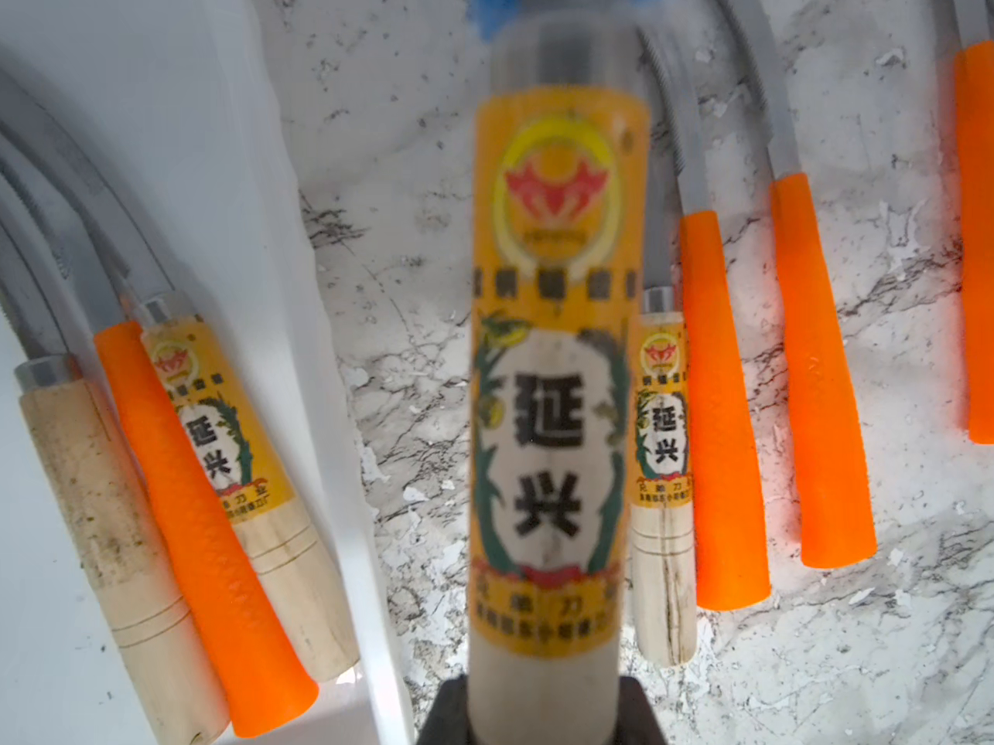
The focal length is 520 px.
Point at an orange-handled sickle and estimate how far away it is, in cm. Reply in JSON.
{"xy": [269, 685], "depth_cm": 18.7}
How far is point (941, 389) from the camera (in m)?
0.224
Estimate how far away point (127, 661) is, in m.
0.177
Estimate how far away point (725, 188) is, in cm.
20.2
